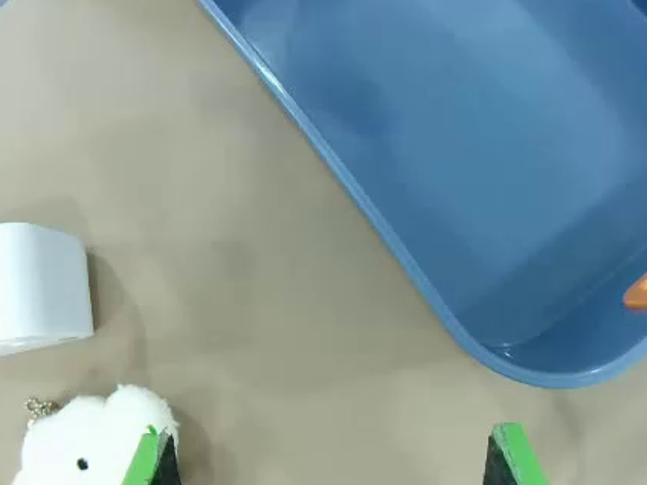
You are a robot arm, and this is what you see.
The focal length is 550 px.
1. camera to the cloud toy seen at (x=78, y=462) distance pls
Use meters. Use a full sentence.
The cloud toy seen at (x=78, y=462) sits 0.204 meters from the camera.
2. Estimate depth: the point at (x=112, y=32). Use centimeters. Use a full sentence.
The range from the camera to the point at (x=112, y=32) is 28.5 centimeters.
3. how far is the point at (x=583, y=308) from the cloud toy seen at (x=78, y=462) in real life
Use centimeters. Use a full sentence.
The cloud toy seen at (x=78, y=462) and the point at (x=583, y=308) are 22.1 centimeters apart.
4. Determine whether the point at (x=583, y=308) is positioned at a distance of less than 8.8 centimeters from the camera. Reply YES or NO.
NO
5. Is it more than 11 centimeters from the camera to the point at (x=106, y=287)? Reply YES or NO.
YES
